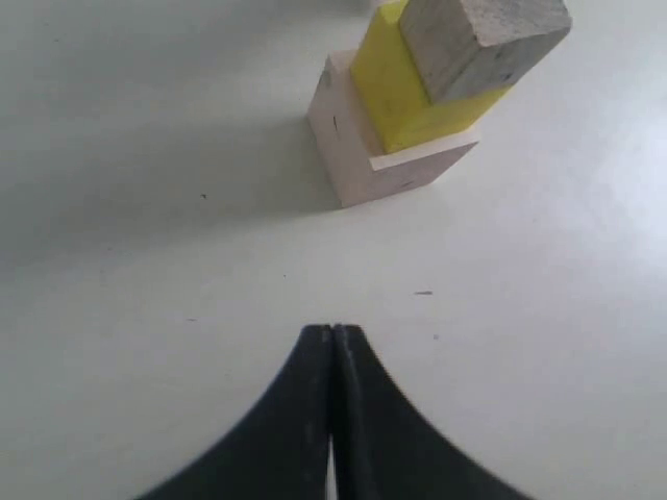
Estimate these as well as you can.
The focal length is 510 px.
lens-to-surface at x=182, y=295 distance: 34.1cm
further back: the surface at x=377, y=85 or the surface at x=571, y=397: the surface at x=571, y=397
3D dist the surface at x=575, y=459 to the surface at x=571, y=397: 4.2cm
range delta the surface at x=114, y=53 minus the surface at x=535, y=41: 15.4cm
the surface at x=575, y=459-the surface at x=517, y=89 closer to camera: the surface at x=575, y=459
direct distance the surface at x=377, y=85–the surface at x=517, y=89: 21.6cm
